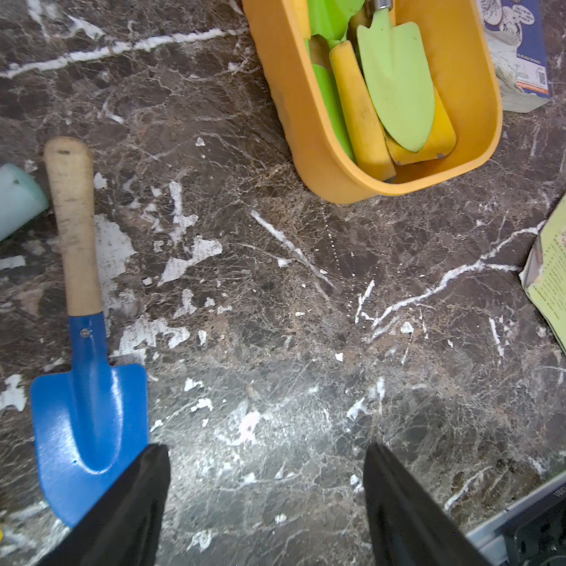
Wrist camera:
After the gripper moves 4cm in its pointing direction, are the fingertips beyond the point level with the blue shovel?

Nope.

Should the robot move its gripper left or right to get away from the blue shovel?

right

